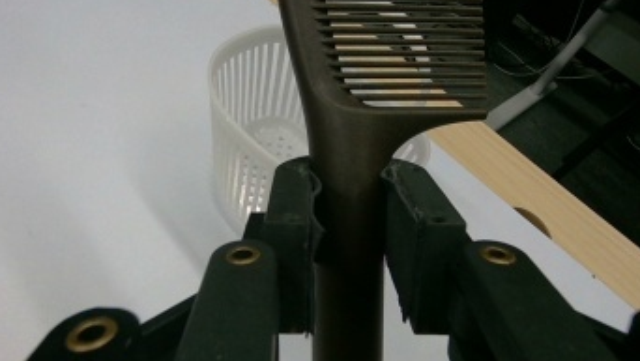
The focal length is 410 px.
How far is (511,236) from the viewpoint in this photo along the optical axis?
32.5 cm

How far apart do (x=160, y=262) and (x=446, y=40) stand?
9.00 inches

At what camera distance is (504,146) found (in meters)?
0.418

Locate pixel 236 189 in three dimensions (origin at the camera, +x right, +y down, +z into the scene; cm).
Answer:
(-5.1, 0.6, 24.9)

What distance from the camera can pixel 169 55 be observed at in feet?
1.190

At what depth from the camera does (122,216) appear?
0.267 m

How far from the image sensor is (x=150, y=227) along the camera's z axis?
0.877 feet

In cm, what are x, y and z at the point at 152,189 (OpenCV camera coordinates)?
(-11.7, 0.6, 28.3)

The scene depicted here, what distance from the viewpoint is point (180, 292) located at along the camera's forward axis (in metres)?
0.248

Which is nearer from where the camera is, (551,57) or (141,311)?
(141,311)

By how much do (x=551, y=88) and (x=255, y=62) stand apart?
1.599m

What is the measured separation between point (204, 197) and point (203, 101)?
95mm

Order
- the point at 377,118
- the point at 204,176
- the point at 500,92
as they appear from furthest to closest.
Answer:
1. the point at 500,92
2. the point at 204,176
3. the point at 377,118

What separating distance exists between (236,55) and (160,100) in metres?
0.107

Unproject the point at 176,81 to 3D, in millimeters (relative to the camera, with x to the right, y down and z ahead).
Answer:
(-123, -86, 346)

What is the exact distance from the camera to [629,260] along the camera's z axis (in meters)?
0.364

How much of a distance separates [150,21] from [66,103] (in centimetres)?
12.5

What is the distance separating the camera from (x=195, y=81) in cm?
35.1

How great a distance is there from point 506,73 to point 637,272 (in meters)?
1.418

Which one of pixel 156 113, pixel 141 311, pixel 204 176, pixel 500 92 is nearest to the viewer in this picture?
pixel 141 311

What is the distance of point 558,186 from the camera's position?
0.401 m

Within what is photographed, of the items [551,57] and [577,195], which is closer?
[577,195]
